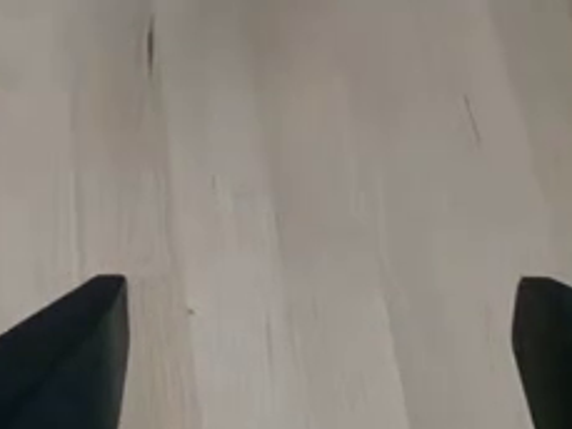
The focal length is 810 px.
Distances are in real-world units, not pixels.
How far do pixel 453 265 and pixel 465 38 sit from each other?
0.131 m

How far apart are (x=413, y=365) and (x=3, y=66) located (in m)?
0.250

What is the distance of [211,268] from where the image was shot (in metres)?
0.388

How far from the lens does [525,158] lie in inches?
17.02

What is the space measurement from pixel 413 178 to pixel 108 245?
0.157 meters

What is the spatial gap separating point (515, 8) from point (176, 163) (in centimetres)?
21.4

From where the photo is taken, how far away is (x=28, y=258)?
376mm

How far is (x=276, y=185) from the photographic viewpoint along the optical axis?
0.406m

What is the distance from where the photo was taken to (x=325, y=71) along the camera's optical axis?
1.414 feet

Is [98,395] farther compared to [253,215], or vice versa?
[253,215]

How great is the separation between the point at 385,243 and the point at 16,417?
1.132 ft

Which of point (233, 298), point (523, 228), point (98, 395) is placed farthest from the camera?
point (523, 228)

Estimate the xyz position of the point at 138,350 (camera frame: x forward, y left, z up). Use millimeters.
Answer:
(371, 67, -62)

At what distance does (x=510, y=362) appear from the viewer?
397 millimetres

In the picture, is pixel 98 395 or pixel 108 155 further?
pixel 108 155

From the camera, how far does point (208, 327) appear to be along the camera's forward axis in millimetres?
379

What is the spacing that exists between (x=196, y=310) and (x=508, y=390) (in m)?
0.152

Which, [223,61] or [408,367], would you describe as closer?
[408,367]

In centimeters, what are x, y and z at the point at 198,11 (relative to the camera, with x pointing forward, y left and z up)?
(43.0, 4.7, 10.9)

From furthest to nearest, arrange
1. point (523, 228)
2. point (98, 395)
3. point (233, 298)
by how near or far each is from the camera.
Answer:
point (523, 228) > point (233, 298) > point (98, 395)

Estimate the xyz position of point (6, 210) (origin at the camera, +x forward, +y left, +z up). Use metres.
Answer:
(0.381, 0.133, 0.002)

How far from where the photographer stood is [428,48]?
444 mm

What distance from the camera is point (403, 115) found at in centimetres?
42.9
